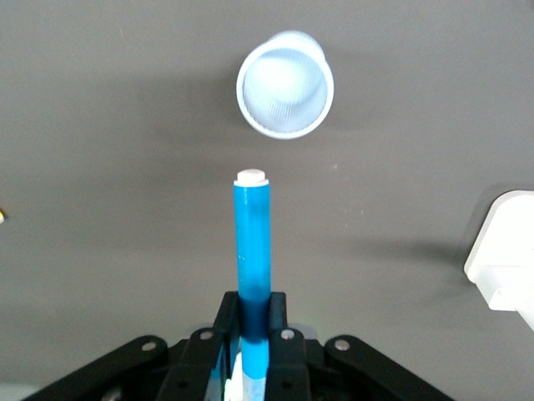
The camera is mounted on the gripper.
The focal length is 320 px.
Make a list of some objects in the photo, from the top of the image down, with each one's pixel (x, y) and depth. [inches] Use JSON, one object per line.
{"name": "white plastic object", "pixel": [284, 88], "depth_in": 15.1}
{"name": "white plastic object", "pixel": [249, 177], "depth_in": 5.3}
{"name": "white plastic object", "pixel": [500, 261], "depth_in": 19.1}

